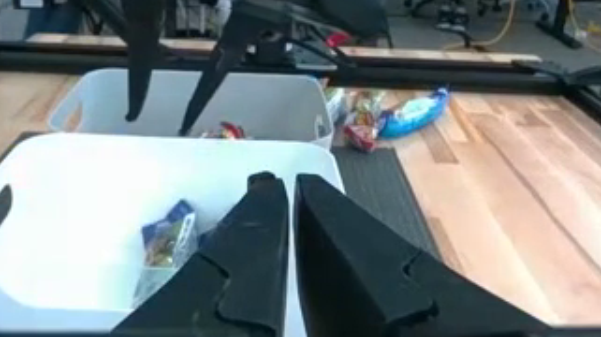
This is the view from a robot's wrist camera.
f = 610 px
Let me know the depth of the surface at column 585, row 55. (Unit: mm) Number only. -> 3971
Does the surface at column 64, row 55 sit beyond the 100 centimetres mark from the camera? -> no
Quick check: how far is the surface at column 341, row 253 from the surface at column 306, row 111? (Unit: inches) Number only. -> 17.2
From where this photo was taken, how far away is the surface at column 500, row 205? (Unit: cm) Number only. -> 50.9
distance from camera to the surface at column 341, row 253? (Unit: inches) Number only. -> 3.1
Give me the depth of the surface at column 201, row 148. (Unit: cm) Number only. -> 38.3
